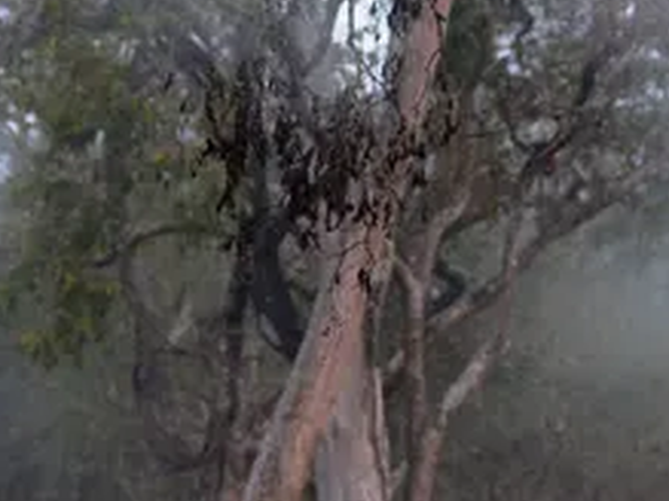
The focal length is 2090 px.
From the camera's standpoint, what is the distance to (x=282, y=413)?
630 inches

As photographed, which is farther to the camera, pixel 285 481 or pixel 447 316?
pixel 447 316

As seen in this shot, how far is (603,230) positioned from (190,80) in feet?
34.7

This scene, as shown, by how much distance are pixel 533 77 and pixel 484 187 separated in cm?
139

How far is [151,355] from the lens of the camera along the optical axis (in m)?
26.0

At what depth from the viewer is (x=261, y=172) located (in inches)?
808

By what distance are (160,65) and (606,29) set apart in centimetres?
520

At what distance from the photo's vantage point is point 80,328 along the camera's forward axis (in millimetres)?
23877

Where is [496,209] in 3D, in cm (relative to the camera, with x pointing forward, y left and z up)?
(2370, -184, 47)

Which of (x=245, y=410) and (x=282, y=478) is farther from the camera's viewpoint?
(x=245, y=410)

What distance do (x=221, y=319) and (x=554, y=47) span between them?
17.3 feet

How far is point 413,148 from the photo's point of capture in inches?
402

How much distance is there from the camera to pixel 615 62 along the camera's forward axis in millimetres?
23911

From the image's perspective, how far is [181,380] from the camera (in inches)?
1257

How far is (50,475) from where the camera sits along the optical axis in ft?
110

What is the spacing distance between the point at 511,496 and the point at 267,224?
11.7 m

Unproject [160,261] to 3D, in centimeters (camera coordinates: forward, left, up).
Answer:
(3171, 262, -17)

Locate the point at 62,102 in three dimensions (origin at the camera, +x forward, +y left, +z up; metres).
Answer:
(22.10, 2.83, 1.54)

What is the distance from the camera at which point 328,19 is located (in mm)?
17685

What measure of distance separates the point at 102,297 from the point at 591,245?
10.4 m
